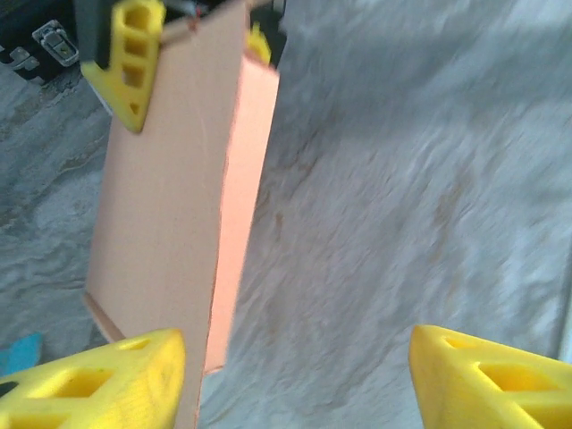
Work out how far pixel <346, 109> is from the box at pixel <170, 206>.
roughly 19 cm
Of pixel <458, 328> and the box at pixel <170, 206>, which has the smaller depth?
the box at pixel <170, 206>
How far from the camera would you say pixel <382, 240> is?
roughly 26 cm
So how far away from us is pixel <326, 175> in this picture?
roughly 28 cm
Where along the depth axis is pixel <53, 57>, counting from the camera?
roughly 34 cm
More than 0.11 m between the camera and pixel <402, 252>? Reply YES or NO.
YES
